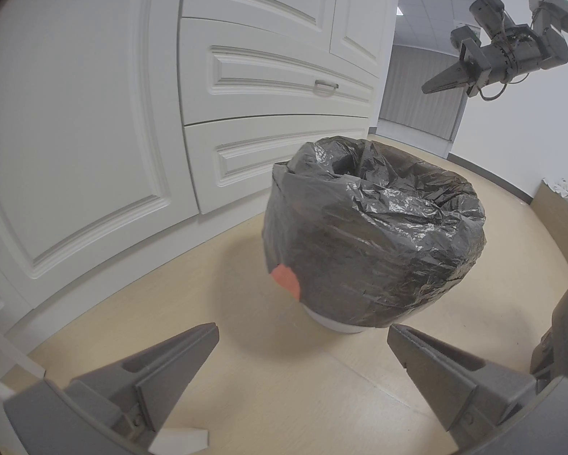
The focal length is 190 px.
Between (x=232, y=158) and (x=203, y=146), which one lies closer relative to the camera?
(x=203, y=146)

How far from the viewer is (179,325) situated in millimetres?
278

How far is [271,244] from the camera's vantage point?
6.72 inches

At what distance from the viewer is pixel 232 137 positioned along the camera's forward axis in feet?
1.177

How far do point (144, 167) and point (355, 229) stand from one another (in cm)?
33.1

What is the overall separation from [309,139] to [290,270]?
0.496m

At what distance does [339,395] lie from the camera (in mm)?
199

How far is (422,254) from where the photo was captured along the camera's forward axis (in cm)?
10.3

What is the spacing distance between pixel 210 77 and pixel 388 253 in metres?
0.373

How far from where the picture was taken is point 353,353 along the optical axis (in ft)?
0.817

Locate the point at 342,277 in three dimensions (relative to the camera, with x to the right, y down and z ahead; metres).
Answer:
(0.041, 0.035, 0.126)

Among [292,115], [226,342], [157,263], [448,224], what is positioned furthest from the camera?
[292,115]

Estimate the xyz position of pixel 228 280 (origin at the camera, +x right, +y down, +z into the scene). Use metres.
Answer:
(-0.112, 0.104, 0.360)

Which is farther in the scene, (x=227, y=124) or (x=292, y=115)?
(x=292, y=115)

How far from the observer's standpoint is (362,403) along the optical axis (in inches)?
7.30

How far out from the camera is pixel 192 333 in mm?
78

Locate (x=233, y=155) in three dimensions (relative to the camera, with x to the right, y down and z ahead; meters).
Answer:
(-0.109, -0.152, 0.382)

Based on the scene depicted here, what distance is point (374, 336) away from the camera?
268mm

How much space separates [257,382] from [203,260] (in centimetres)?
26.9

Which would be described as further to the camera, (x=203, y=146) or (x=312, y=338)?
(x=203, y=146)

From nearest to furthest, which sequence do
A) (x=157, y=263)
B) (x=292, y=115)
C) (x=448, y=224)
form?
1. (x=448, y=224)
2. (x=157, y=263)
3. (x=292, y=115)

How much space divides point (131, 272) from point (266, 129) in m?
0.424

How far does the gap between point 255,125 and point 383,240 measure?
0.381 meters
